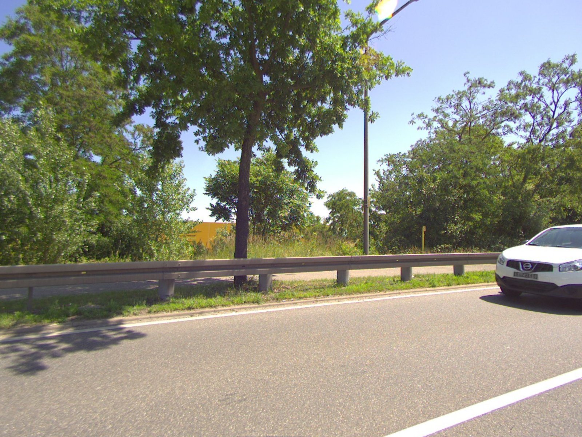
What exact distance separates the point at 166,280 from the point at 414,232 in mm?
14168

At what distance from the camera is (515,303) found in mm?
7028

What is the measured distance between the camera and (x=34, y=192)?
10.9 meters

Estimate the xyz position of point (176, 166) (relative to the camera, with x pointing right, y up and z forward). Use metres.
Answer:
(-4.56, 1.99, 14.05)

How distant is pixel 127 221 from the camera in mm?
15000

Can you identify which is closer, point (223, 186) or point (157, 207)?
point (157, 207)

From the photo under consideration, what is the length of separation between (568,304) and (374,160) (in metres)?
14.2

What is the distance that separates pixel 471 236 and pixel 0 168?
18515mm

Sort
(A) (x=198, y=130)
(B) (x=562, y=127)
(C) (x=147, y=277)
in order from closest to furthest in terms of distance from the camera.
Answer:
(C) (x=147, y=277) < (A) (x=198, y=130) < (B) (x=562, y=127)

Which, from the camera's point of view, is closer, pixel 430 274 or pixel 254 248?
pixel 430 274

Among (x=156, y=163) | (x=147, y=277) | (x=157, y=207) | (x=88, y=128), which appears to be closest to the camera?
(x=147, y=277)

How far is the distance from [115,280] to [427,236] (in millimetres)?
13761

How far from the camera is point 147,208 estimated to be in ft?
44.2

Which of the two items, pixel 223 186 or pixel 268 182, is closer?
pixel 268 182

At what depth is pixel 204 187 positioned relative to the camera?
17.9 meters

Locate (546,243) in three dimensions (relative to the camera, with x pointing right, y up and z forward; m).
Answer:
(5.52, -0.53, 7.97)

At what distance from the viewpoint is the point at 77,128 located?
15776 millimetres

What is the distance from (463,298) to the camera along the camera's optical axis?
738 cm

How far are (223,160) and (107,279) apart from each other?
12385 mm

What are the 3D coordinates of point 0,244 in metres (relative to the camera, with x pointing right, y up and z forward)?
(-8.73, -0.75, 10.40)

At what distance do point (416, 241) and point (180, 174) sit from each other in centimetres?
1037

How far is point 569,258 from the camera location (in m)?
6.97

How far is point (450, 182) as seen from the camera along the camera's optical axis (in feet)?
52.2
